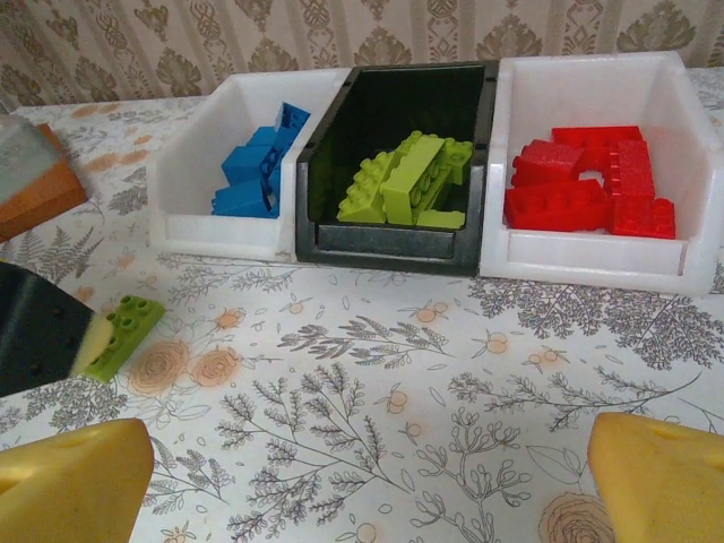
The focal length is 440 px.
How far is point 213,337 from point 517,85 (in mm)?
294

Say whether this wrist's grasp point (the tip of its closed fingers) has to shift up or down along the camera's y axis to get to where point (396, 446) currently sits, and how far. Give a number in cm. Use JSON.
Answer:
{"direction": "down", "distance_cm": 5.6}

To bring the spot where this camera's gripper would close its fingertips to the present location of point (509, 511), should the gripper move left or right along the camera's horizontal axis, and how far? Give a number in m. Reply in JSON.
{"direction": "right", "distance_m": 0.065}

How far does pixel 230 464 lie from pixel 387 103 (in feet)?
0.99

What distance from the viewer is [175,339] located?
0.999 ft

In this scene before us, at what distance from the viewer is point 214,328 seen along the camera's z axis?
30.6cm

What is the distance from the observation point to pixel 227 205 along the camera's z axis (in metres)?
0.35

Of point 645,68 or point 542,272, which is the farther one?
point 645,68

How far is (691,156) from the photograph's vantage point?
24.5 centimetres

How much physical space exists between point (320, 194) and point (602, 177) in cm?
21.7

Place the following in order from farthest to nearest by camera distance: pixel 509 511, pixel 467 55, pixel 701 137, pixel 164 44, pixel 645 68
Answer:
1. pixel 164 44
2. pixel 467 55
3. pixel 645 68
4. pixel 701 137
5. pixel 509 511

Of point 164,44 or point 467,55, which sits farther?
point 164,44

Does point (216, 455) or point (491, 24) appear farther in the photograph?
point (491, 24)

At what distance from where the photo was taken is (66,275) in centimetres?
37.3

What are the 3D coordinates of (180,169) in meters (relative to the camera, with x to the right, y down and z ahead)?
(-0.145, -0.080, 0.344)

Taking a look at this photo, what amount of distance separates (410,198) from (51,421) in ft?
0.88

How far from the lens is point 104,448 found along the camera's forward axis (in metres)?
0.08

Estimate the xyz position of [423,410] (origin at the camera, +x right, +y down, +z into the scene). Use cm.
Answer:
(3.2, 7.6, 24.2)

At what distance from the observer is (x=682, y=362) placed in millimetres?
236

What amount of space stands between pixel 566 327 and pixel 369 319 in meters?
0.12

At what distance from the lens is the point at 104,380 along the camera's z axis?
0.938 ft

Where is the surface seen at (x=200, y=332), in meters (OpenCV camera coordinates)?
(-0.114, 0.042, 0.306)

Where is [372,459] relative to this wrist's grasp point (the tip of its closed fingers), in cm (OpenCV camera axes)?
(0.3, 6.2, 13.5)

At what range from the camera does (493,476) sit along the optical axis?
0.21m

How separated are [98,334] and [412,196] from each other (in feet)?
0.66

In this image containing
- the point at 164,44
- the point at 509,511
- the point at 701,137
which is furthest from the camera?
the point at 164,44

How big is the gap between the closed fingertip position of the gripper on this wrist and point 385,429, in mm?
153
